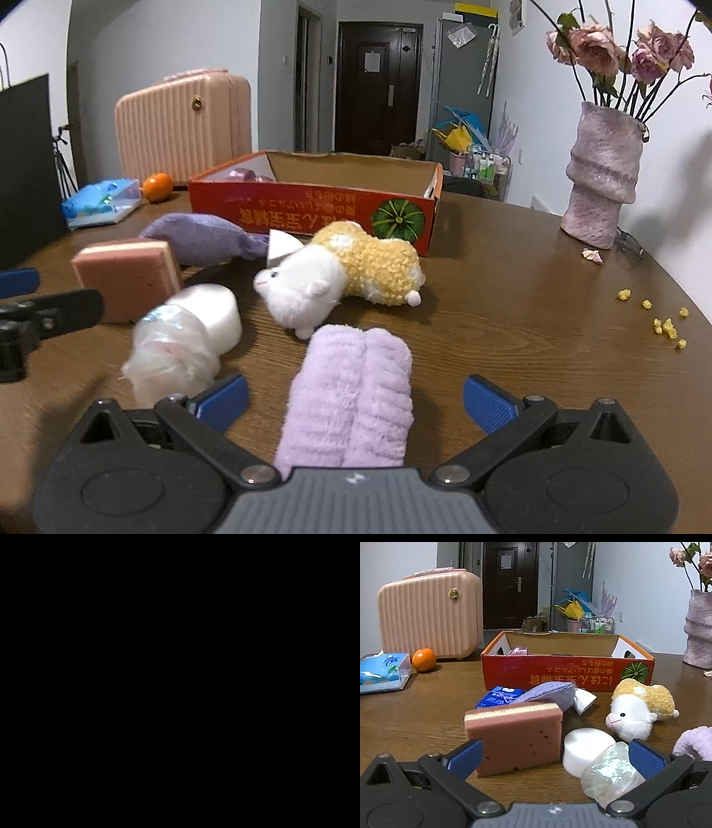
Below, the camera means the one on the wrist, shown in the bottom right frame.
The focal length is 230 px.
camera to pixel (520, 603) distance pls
465.0 centimetres.
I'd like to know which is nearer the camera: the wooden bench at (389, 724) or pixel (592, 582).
The wooden bench at (389, 724).
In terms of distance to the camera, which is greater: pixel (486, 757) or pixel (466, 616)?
Pixel (466, 616).
